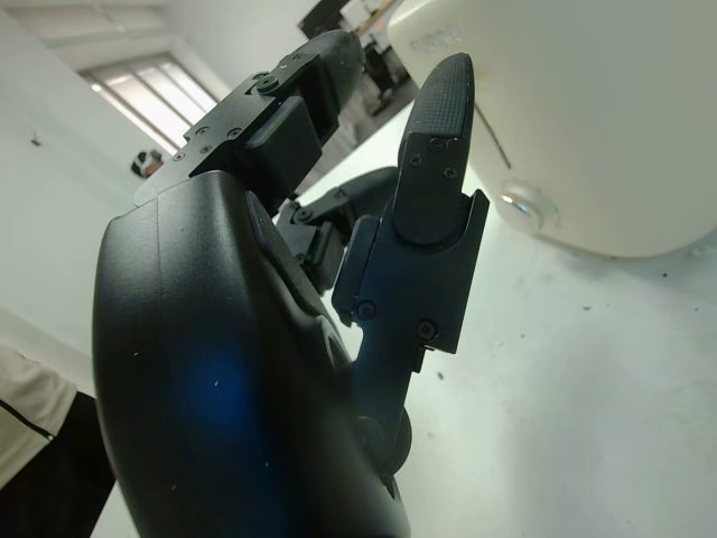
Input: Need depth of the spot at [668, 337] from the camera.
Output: About 13.4 centimeters
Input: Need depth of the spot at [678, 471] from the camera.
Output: About 10.6 centimeters
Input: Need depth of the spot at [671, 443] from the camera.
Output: About 11.2 centimeters
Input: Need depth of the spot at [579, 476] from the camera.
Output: About 12.4 centimeters
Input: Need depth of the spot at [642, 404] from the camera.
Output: About 12.5 centimeters
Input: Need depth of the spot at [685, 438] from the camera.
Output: About 11.0 centimeters
